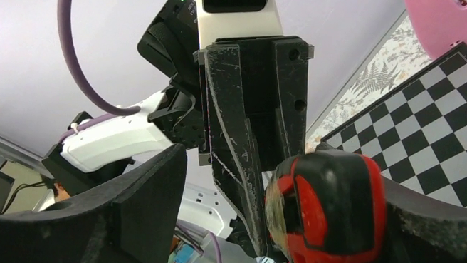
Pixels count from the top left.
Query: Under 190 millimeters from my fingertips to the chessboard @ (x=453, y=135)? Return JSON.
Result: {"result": false}
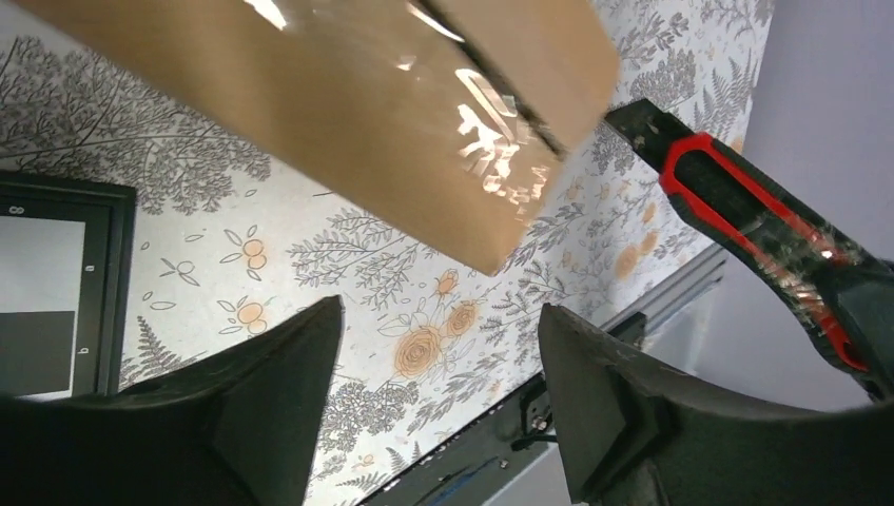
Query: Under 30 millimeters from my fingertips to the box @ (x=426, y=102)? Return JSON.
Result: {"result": false}
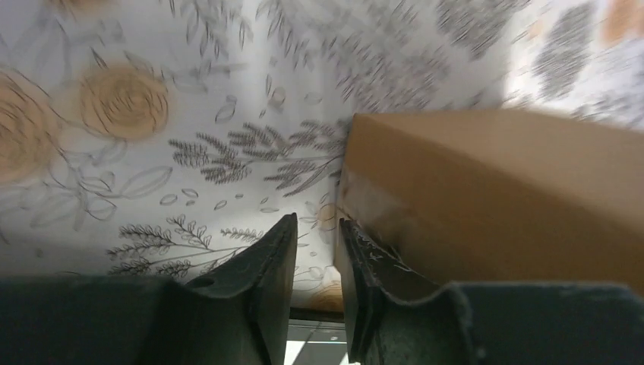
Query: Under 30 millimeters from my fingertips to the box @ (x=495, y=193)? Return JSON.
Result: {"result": false}
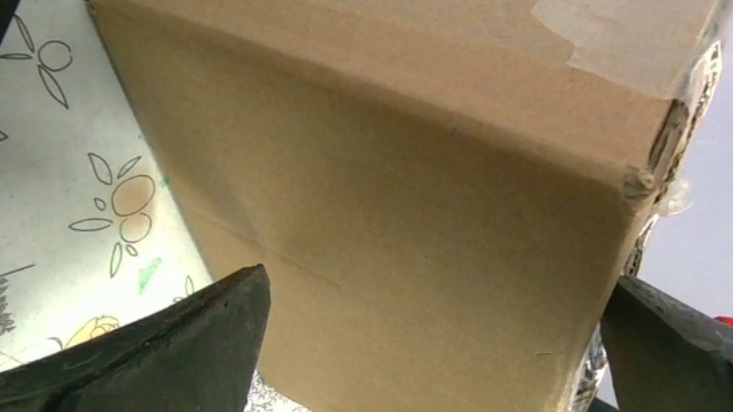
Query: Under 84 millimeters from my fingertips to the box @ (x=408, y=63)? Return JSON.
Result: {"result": true}
